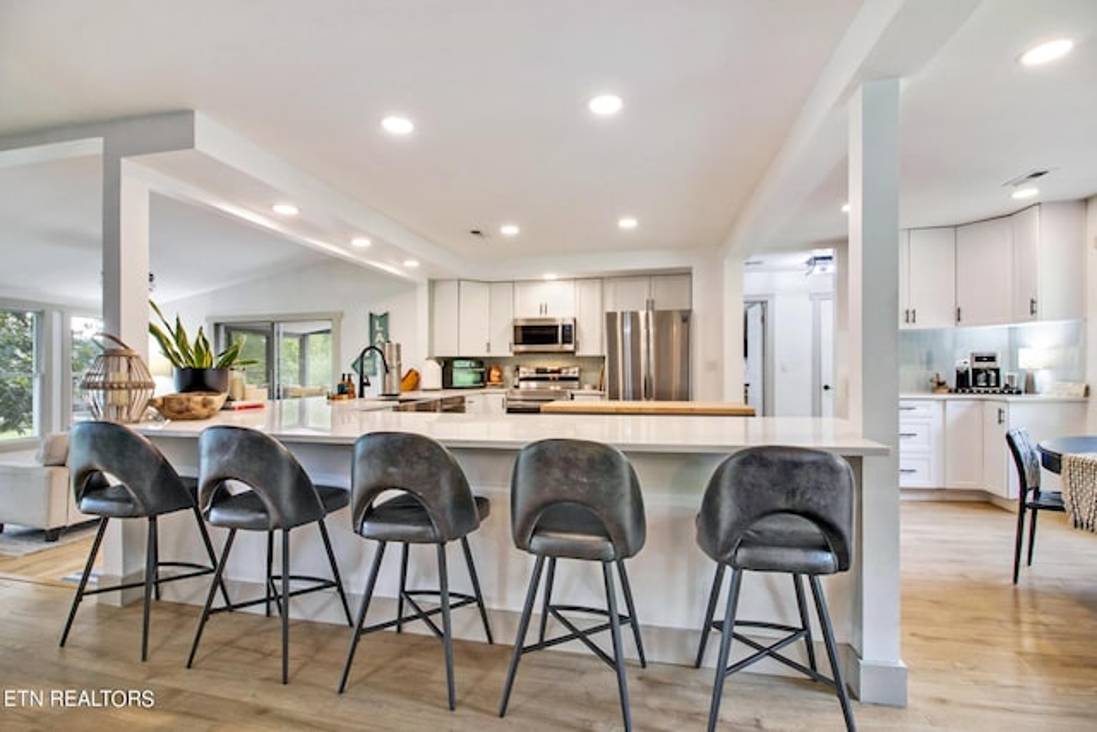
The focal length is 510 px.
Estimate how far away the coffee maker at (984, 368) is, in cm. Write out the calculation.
Endpoints: (985, 352), (985, 389)
True size ≈ 32.9 cm
Size in pixels = 389 - 352 = 37 px
Depth = focal length × true size / size in pixels = 510 × 32.9 / 37 = 453.5 cm
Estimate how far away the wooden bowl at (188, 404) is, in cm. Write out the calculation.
Endpoints: (149, 405), (225, 403)
True size ≈ 36.7 cm
Size in pixels = √((225 - 149)² + (405 - 403)²) = 76 px
Depth = focal length × true size / size in pixels = 510 × 36.7 / 76 = 246.3 cm
